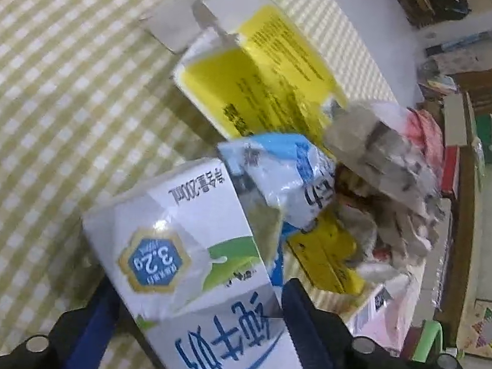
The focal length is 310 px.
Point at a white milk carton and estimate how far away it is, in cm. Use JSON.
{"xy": [174, 244], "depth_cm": 9.5}
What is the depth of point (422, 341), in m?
0.27
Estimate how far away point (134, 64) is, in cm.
12.7
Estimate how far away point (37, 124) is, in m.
0.10
